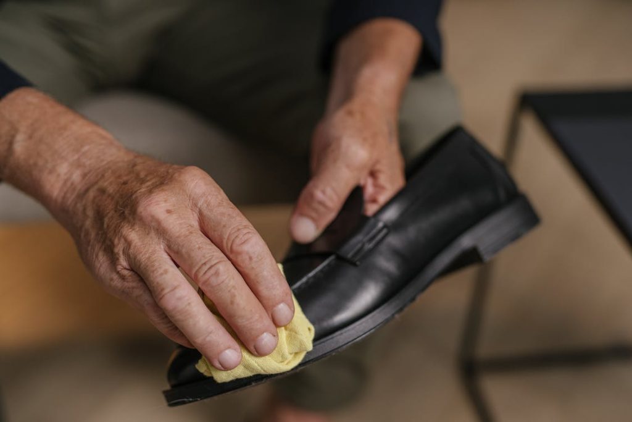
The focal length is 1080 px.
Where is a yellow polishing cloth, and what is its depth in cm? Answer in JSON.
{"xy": [274, 360], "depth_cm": 63.0}
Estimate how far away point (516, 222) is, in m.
0.772
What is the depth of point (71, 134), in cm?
67.8
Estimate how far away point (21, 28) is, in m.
0.873
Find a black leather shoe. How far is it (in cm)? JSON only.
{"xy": [389, 254], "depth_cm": 71.8}
